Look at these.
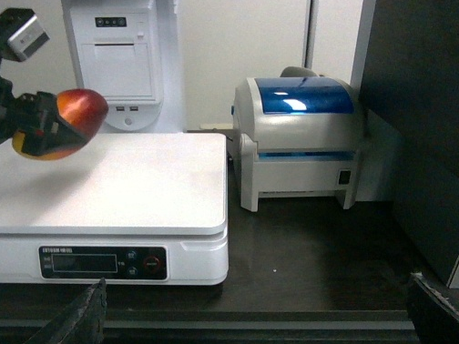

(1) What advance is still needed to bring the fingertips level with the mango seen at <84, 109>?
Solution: About 31.4cm.
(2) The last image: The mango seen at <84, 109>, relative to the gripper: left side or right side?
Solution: Left.
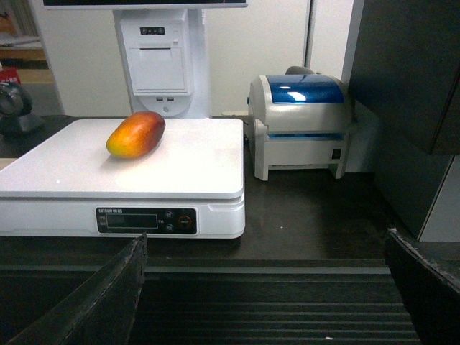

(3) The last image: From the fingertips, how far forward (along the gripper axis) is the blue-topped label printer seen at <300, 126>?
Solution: About 40.2cm.
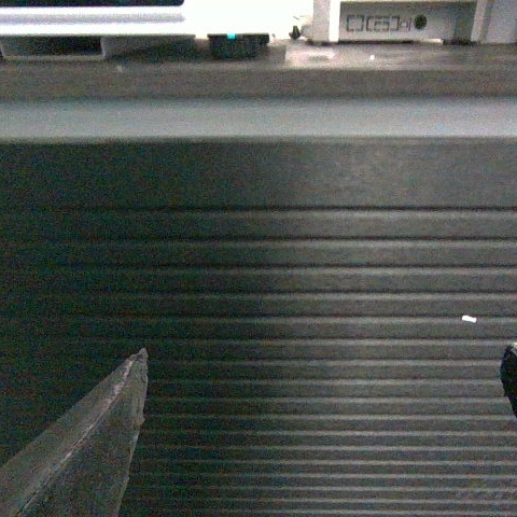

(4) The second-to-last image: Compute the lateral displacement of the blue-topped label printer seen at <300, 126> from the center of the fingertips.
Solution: 9.3cm right.
